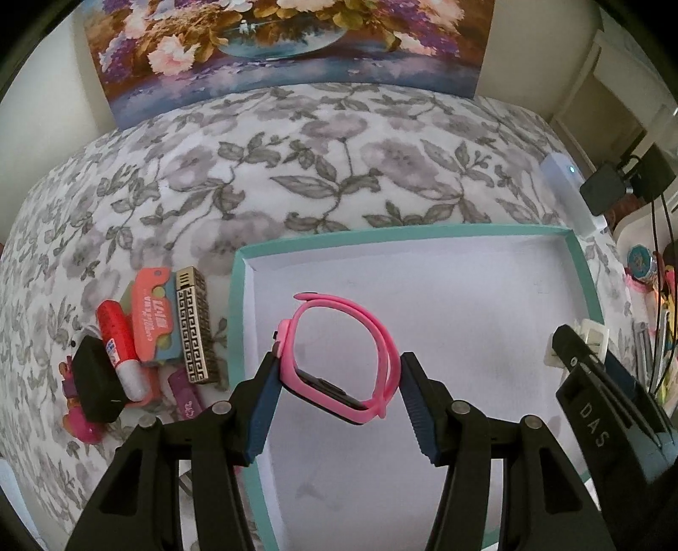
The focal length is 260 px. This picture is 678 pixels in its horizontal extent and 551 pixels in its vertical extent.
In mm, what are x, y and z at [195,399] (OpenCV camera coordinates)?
(-94, 71, 143)

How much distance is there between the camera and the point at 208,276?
18.1 centimetres

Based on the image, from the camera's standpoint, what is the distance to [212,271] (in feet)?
0.598

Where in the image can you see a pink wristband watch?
[373,339]

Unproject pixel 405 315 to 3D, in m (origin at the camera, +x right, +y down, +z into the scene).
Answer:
(0.045, 0.016, 0.169)

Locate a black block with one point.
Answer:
(95, 386)

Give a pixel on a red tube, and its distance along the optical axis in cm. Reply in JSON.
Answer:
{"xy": [117, 339], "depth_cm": 12.5}

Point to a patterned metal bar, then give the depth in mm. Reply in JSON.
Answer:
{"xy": [195, 326], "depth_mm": 150}

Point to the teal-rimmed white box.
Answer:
(587, 276)

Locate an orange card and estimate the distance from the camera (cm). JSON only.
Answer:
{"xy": [153, 322], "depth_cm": 14.3}

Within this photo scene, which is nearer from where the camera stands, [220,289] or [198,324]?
[198,324]

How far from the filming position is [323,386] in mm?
111

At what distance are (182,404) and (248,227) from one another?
142 mm

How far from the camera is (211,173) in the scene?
0.706 feet

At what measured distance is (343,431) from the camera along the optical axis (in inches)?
5.73

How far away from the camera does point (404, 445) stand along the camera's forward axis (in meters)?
0.142

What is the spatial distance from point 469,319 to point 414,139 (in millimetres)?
192

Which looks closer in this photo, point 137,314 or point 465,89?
point 137,314

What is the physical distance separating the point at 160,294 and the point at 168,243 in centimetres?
6.1

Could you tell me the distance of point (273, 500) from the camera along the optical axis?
0.127 m

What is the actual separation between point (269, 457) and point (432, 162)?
0.282 metres

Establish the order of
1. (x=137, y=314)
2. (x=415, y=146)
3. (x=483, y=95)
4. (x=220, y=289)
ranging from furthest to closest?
1. (x=483, y=95)
2. (x=415, y=146)
3. (x=220, y=289)
4. (x=137, y=314)

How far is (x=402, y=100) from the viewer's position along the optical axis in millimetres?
262
